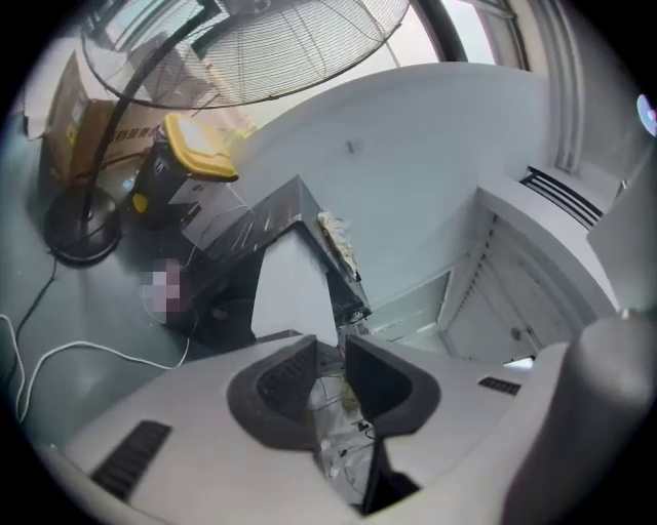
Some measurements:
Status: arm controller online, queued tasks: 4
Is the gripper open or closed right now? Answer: It looks slightly open.
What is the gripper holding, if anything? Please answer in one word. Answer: Nothing
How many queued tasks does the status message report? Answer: The status message reports 4 queued tasks.
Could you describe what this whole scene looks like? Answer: This is a wide, round-edged view of an indoor space with a greenish floor, pale walls and bright windows. A large black-framed fan stands near cardboard boxes and a dark bin with a yellow lid, and a white cable runs across the floor. Pale gripper parts with two dark jaws fill the lower part of the view.
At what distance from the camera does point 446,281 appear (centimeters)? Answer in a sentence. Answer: Measured from the camera, point 446,281 is 265.6 centimetres away.
